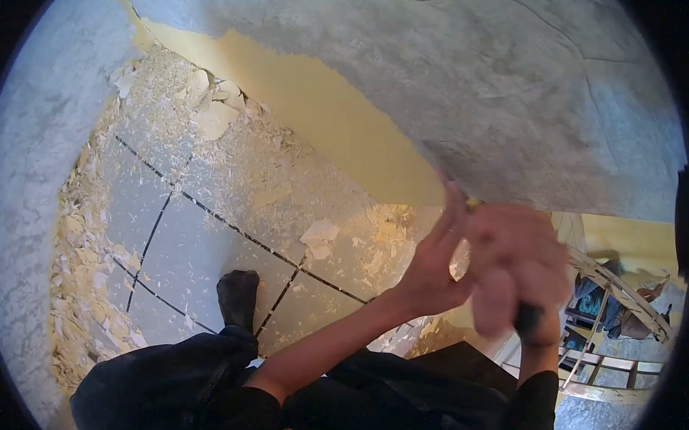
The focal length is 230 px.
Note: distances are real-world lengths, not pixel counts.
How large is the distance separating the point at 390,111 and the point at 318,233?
0.37 meters

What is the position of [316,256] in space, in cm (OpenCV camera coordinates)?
(-6.6, 9.8, 54.5)

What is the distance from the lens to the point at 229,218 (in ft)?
1.57

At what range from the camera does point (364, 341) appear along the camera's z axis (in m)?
0.27

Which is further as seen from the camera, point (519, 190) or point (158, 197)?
point (158, 197)

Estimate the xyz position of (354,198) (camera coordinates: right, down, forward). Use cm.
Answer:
(2.3, -3.8, 55.8)

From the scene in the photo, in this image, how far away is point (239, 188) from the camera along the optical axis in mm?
482

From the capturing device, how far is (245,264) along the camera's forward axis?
498 millimetres

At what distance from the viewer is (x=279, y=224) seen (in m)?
0.52

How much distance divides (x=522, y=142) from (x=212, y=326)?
662 millimetres

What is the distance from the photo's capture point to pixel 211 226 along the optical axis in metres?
0.47

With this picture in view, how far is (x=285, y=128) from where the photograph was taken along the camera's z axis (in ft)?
1.59

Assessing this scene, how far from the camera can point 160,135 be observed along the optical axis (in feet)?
1.34

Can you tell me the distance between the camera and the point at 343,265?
22.25 inches

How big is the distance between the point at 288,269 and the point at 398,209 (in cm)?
31.5

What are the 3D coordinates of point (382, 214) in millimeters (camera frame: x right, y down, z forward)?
(95, -2, 585)

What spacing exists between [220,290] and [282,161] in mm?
334

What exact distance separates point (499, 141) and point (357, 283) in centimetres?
49.3

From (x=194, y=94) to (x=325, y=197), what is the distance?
1.367 feet
